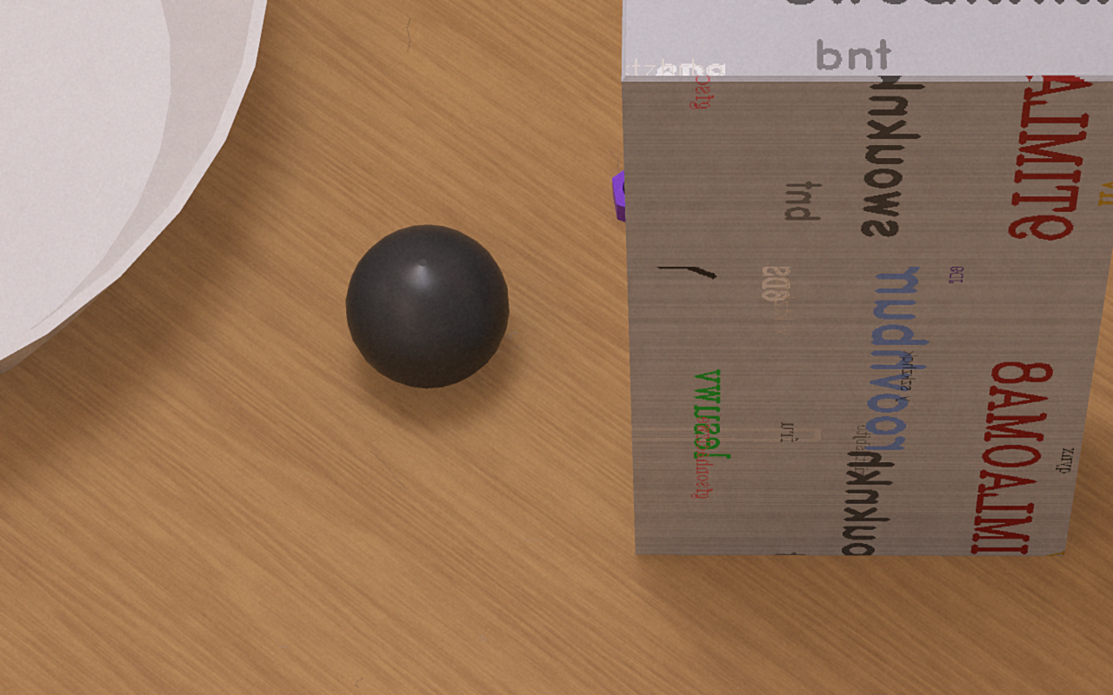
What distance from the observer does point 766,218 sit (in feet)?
2.627

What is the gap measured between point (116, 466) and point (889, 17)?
9.82 inches

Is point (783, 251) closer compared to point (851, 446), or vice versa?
point (783, 251)

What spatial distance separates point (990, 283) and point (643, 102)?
9.3cm

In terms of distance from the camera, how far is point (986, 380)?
2.794 ft

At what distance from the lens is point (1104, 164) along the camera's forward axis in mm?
782

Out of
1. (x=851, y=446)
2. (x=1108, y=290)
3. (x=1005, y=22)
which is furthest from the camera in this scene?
(x=1108, y=290)

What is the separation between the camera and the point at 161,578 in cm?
92.1

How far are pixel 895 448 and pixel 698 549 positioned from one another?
6.1 cm

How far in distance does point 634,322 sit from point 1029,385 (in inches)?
3.34

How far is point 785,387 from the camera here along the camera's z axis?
2.807ft

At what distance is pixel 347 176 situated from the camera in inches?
38.38

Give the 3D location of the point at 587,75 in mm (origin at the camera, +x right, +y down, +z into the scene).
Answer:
(7, -65, 988)

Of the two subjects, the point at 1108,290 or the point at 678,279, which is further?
the point at 1108,290

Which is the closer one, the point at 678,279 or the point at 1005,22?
the point at 1005,22

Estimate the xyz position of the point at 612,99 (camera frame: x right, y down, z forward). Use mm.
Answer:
(13, -59, 984)

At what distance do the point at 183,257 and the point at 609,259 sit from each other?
0.325 ft

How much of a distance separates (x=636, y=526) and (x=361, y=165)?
12.4 cm

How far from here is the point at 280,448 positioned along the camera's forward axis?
937 mm

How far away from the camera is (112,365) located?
3.116ft

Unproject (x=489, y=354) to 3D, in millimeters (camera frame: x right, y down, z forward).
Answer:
(-15, 2, 929)

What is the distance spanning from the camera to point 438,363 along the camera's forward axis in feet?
3.021

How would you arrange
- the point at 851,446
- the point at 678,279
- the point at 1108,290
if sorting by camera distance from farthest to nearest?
the point at 1108,290 > the point at 851,446 > the point at 678,279
